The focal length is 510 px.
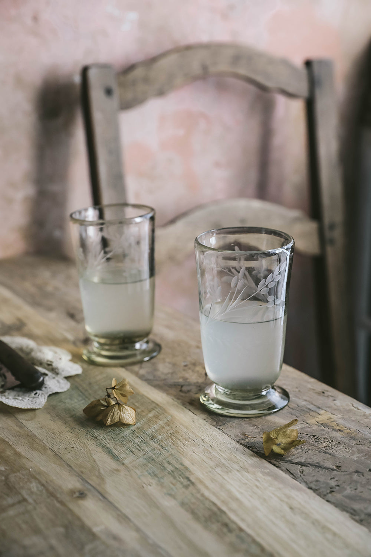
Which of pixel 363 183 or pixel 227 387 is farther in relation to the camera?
pixel 363 183

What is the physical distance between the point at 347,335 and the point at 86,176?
89 centimetres

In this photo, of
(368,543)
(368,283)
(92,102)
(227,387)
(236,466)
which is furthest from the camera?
(368,283)

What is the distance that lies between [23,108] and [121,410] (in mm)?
796

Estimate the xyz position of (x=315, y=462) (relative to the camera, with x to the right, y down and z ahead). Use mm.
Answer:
(117, 165, 456)

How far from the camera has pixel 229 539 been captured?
37cm

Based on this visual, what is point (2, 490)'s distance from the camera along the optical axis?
42 centimetres

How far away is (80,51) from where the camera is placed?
1.12 m

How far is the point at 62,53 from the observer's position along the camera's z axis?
3.61ft

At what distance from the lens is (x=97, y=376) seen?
2.04ft

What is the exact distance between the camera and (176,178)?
136cm

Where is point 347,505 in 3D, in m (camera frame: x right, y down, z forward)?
(0.13, 0.18, 0.40)

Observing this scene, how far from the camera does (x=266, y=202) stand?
1.35 metres

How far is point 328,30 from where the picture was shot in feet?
5.02

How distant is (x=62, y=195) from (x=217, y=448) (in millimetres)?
840

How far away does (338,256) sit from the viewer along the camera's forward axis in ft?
4.83

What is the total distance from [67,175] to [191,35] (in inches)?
19.4

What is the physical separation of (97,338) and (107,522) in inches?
11.8

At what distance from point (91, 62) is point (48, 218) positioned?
362 mm

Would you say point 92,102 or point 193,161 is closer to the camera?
point 92,102

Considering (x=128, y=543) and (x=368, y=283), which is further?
(x=368, y=283)

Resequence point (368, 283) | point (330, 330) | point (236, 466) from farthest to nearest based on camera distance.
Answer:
1. point (368, 283)
2. point (330, 330)
3. point (236, 466)

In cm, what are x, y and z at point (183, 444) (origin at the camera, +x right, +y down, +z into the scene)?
(0, 16, 48)
